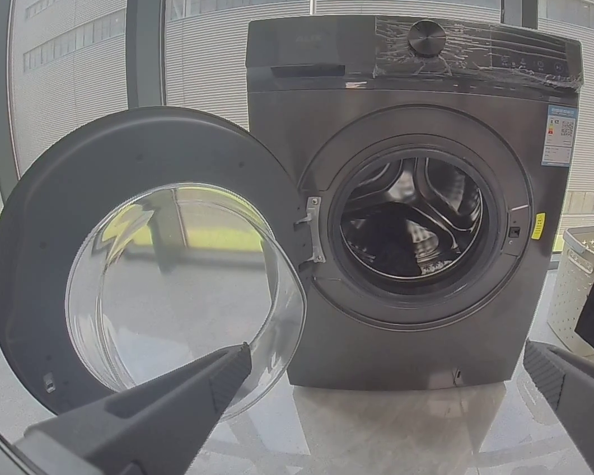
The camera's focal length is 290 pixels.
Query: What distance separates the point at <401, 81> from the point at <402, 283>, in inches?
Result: I'd say 15.5 in.
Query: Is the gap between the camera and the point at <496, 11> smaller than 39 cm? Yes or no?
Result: No
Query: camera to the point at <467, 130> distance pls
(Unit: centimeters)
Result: I'd estimate 39.8 cm.
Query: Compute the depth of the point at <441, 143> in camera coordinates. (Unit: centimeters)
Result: Maybe 42.2 cm.
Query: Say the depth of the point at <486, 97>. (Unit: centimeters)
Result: The point at <486, 97> sits about 36.1 cm away.
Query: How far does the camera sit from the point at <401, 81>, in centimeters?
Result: 39.0 cm.
